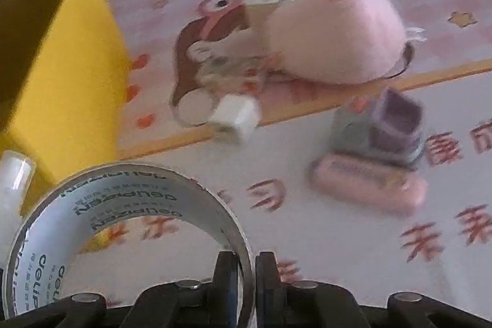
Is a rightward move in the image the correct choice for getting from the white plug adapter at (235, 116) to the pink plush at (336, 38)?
Yes.
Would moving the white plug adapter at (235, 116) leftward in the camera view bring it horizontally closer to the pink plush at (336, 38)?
No.
